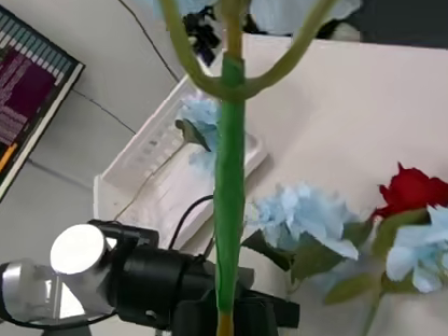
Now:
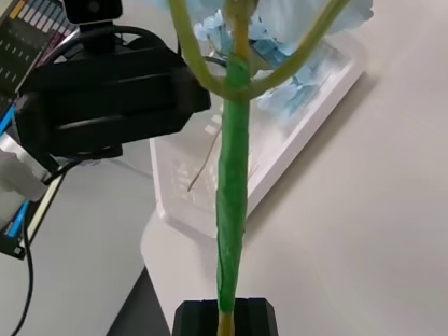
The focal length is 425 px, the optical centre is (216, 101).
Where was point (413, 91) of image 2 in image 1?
[299, 177]
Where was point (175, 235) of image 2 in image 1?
hidden
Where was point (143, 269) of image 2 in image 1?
hidden
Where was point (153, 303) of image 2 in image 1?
hidden
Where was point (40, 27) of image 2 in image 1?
out of view
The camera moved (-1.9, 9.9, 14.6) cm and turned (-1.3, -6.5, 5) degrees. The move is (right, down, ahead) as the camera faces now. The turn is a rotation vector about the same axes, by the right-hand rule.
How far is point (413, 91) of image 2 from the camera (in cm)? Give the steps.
Match in image 1: (299, 177)
Lens distortion: small
Without the rotation = (299, 177) rotated by (1.3, 6.5, -5) degrees = (356, 159)
Parallax in y = 159 − 91 = 68 px
Pixels from centre = 159 − 101 = 58 px
Depth = (focal length × move down − pixels from centre × move ahead) / parallax = (425 × 9.9 − 58 × 14.6) / 68 = (4207.5 − 846.8) / 68 = 3360.7 / 68 = 49.4 cm
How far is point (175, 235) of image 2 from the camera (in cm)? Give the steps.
Match in image 1: hidden, so can't triangulate
Estimated depth ≈ 81.8 cm
